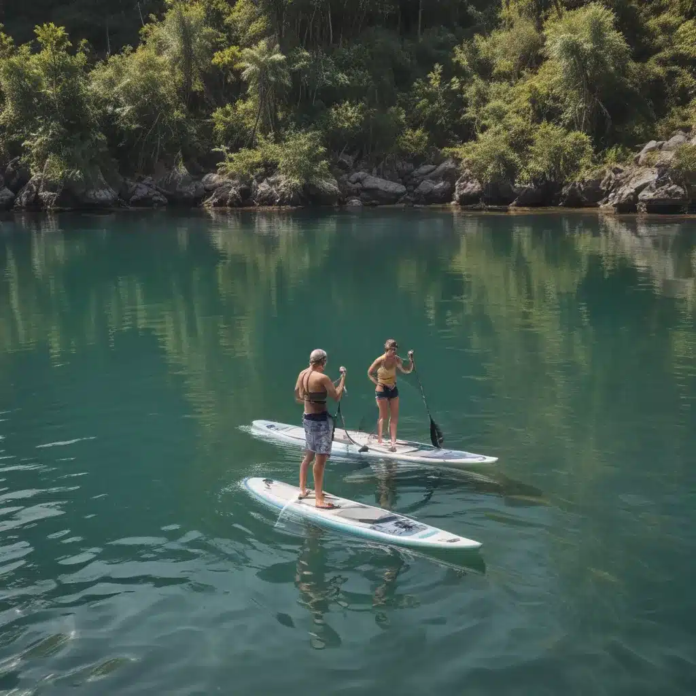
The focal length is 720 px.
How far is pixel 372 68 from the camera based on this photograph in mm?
71438

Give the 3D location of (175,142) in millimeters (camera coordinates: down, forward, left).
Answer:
(-19638, 68875, 16522)

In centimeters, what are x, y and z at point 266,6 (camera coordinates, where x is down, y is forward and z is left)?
(-3271, 6906, 778)

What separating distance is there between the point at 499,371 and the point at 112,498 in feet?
31.7

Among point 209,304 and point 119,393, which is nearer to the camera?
point 119,393

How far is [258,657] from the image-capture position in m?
7.10

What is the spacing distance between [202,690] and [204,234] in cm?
4213

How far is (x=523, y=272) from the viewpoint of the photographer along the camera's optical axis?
3098cm

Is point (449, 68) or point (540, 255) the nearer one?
point (540, 255)

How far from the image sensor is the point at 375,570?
8.75 meters

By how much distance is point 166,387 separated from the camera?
16.1m

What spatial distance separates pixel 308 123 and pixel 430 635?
2590 inches

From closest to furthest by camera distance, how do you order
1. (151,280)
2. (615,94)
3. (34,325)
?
(34,325), (151,280), (615,94)

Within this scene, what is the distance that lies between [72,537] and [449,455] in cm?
576

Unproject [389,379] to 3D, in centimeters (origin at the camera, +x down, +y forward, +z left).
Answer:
(55, 1257, -72)

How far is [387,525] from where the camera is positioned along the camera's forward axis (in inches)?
372

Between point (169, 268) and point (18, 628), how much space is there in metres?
26.8

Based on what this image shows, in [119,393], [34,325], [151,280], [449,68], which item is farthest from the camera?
[449,68]

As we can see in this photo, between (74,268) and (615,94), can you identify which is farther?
(615,94)

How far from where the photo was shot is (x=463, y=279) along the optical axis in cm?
2945

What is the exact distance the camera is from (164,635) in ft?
24.4

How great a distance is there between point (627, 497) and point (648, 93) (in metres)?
59.6

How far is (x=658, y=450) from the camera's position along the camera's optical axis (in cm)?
1227
